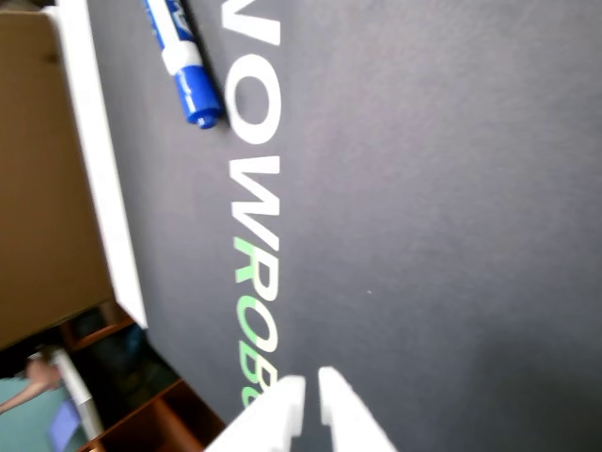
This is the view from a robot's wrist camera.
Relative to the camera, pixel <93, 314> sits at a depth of 59.7 in.
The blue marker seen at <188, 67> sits 6.1 in from the camera.
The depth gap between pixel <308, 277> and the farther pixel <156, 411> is 56.4 in.
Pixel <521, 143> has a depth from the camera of 3.4 in.
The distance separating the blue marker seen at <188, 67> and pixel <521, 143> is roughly 5.6 in.
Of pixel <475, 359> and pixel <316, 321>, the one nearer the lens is pixel <475, 359>.
